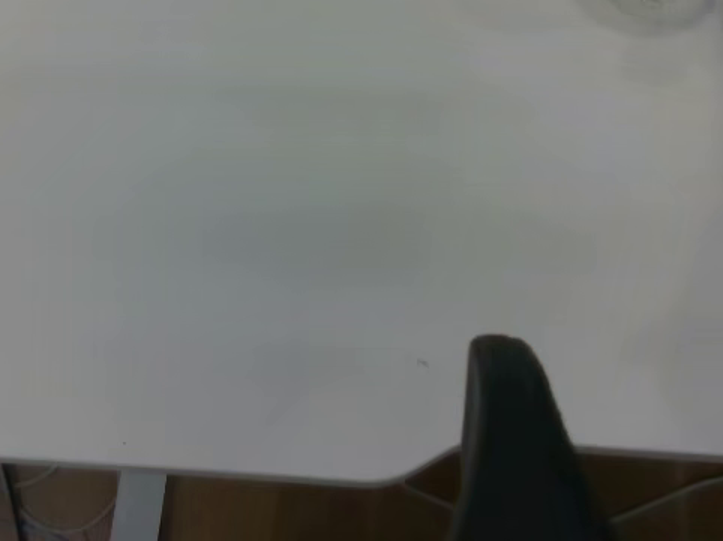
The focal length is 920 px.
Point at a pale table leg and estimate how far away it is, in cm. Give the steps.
Location: (140, 495)
Opposite edges: (116, 504), (161, 510)
Size in pixels = sqrt((161 - 116)^2 + (510 - 504)^2) = 45 px
Real size: about 5.9 cm
Distance from the camera = focal length * real size / size in pixels = 920 * 5.9 / 45 = 120.6 cm
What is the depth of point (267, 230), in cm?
49.7
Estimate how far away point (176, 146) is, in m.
0.520
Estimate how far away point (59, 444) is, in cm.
44.7
